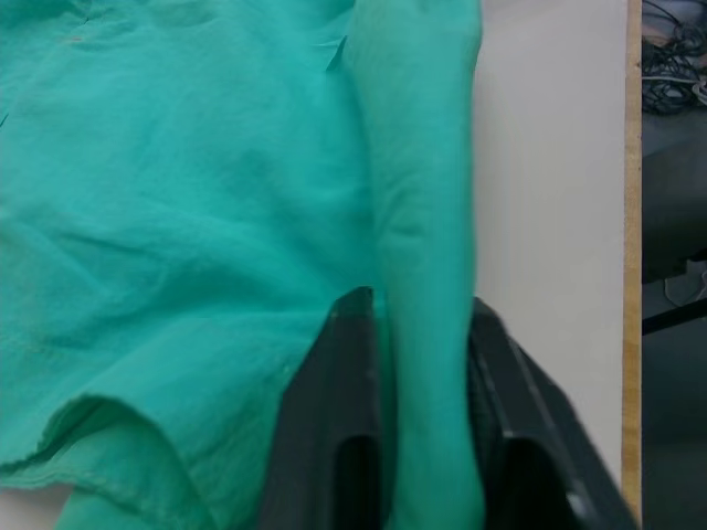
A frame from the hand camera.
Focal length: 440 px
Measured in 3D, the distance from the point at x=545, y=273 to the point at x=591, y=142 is 6.5 cm.
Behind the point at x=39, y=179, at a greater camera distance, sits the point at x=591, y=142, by 3.7 cm.
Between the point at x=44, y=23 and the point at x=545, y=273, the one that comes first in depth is the point at x=545, y=273.
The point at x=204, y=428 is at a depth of 7.2 cm.
